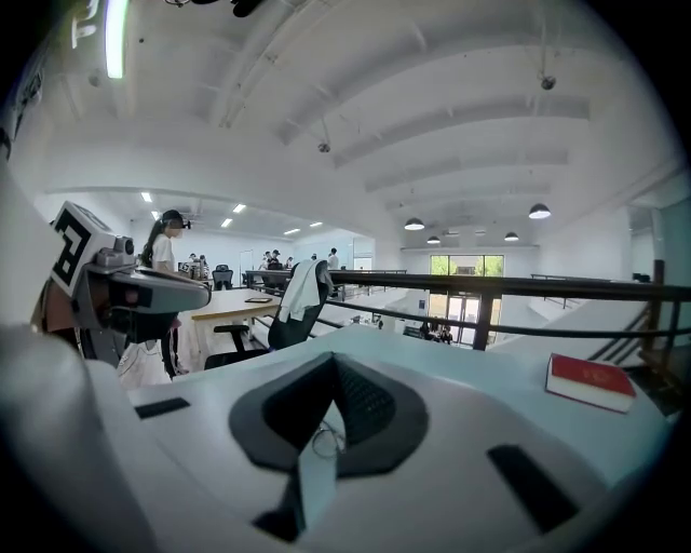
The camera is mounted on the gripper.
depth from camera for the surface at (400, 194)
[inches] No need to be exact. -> The surface at (400, 194) sits about 184 in away.
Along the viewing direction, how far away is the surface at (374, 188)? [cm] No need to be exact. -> Looks like 450 cm.
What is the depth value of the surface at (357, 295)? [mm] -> 4868 mm, roughly.
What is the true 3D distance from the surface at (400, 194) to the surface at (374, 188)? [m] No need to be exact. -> approx 0.90 m
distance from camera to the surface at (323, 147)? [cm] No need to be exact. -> Close to 210 cm.
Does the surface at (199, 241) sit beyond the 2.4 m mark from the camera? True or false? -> true
